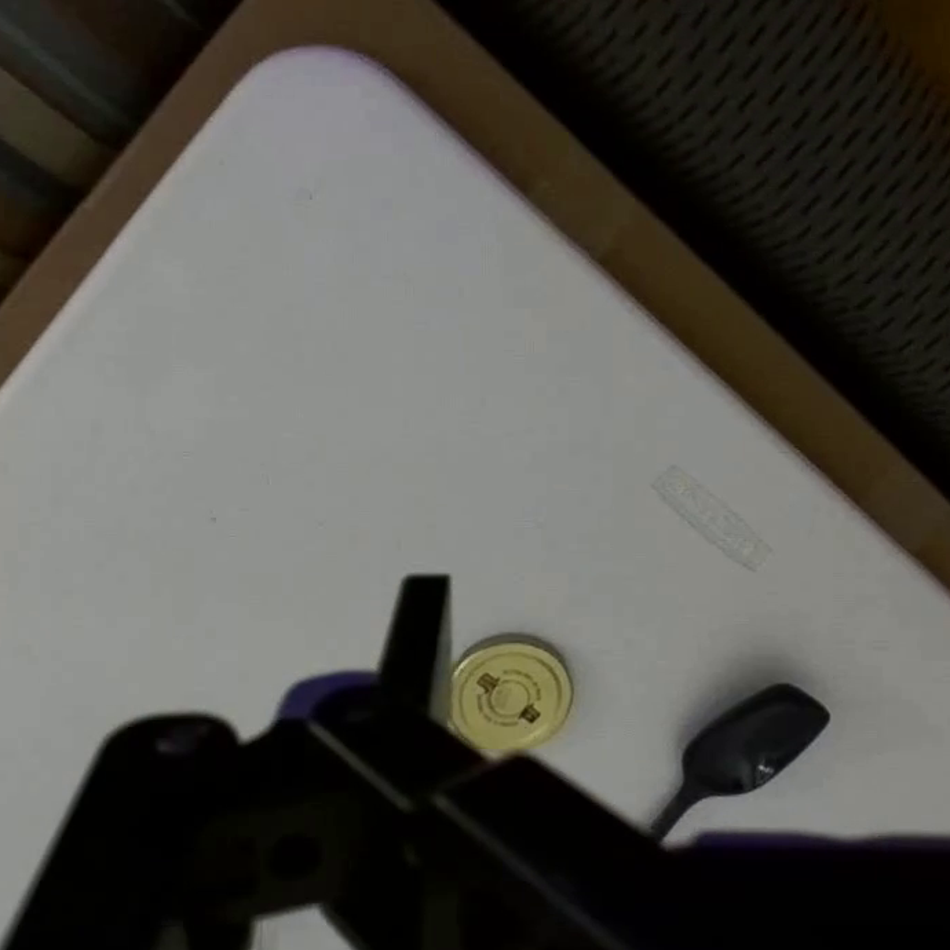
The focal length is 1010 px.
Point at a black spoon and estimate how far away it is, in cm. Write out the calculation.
Pixel: (763, 731)
Endpoints: (663, 809), (811, 698)
Size in the image = √((811 − 663)² + (809 − 698)²) = 185 px
Real size ≈ 10.8 cm
Distance from the camera = focal length × real size / size in the image = 1010 × 10.8 / 185 = 59.0 cm
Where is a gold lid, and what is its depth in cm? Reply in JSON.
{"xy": [512, 683], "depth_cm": 53.2}
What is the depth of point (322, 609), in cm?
51.0
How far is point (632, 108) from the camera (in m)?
0.532
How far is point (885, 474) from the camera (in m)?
0.570
